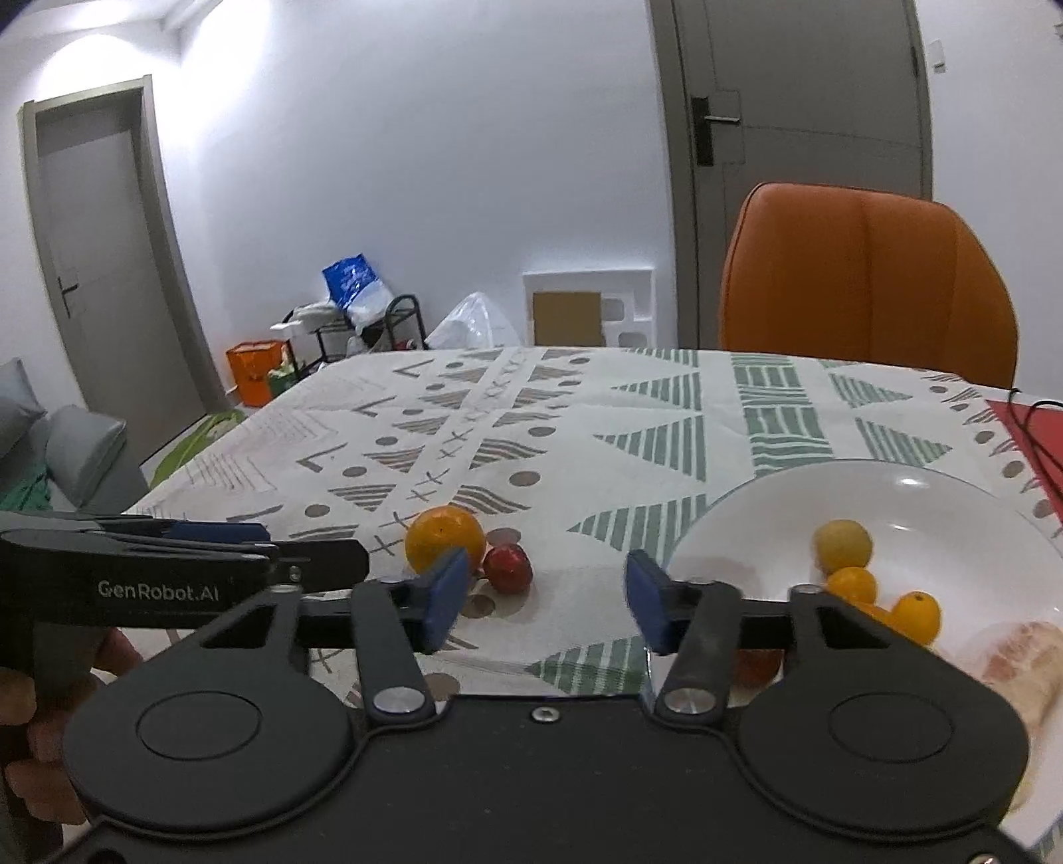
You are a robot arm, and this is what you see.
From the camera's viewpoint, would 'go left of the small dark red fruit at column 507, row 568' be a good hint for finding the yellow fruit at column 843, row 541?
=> No
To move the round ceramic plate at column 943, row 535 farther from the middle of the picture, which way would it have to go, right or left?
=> Right
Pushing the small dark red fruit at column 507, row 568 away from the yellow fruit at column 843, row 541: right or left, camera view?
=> Left
